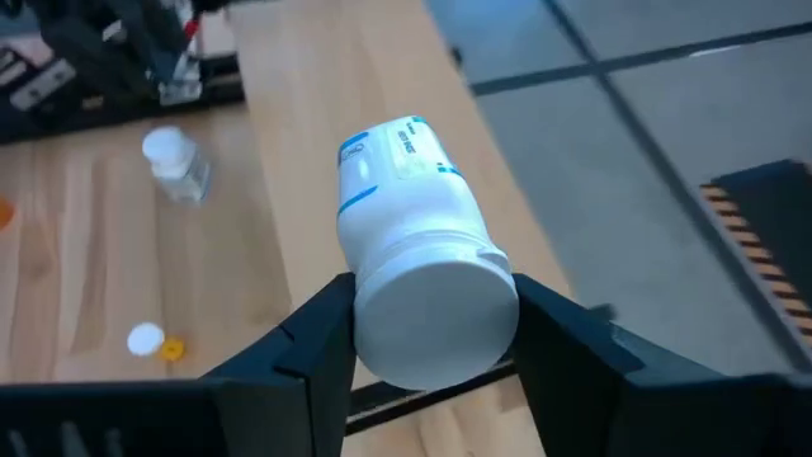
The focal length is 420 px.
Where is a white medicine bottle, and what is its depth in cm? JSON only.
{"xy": [412, 254], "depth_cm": 8.7}
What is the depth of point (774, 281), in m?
1.385
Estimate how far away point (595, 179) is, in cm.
153.8
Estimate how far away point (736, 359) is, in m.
1.265
